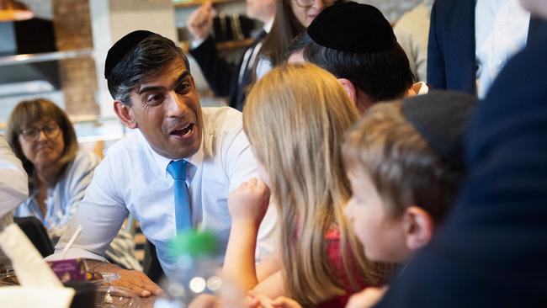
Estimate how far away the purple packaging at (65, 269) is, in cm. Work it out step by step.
Endpoints: (50, 268), (85, 265)
Actual size ≈ 5.6 cm
Size in the image = sqrt((85 - 50)^2 + (268 - 265)^2) = 35 px
Focal length ≈ 680 px
Distance from the camera = focal length * actual size / size in the image = 680 * 5.6 / 35 = 108.8 cm
